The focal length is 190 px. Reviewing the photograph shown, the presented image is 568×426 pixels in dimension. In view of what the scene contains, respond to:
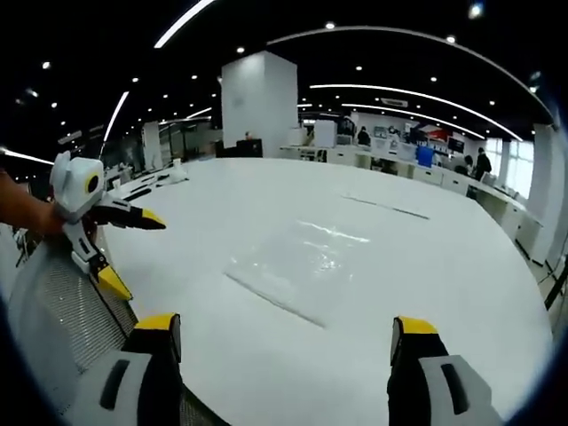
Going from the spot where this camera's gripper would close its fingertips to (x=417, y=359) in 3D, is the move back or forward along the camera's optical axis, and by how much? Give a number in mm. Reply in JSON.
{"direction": "back", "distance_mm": 76}

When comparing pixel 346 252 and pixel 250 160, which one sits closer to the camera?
pixel 346 252

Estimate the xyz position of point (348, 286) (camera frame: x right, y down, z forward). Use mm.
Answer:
(87, 81, 239)

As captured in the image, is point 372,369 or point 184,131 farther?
point 184,131

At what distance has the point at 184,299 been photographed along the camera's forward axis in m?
0.212

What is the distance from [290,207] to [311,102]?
6.387 meters

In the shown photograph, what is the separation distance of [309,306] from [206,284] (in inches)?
5.72

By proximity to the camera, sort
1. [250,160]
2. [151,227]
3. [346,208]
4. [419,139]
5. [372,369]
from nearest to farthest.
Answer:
1. [372,369]
2. [151,227]
3. [346,208]
4. [250,160]
5. [419,139]

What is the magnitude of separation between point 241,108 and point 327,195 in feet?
9.297

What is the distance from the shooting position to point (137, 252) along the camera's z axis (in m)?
0.300

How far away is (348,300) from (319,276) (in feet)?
0.187

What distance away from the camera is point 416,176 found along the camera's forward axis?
6.025 feet

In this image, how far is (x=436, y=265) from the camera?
255 mm

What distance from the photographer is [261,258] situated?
29.8 cm

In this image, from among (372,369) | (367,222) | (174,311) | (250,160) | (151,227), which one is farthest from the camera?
(250,160)

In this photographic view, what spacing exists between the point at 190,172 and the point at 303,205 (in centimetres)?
89.7

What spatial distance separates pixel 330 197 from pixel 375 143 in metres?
2.023

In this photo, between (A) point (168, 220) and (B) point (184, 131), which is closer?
(A) point (168, 220)

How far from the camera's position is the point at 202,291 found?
229 millimetres

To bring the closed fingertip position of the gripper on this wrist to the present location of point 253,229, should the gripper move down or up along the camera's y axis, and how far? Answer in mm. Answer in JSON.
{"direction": "up", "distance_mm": 51}

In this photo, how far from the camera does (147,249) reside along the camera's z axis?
0.309m

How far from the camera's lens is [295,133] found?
2487mm

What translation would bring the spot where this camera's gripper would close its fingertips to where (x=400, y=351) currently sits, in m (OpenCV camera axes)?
(0.046, 0.006, -0.064)

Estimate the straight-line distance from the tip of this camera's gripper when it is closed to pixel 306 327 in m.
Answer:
0.081

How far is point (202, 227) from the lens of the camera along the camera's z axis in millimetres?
392

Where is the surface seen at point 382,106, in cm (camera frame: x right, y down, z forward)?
(309.8, -387.1, 444.3)

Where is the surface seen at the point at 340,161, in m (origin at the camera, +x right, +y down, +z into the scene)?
(0.727, -0.857, 2.271)
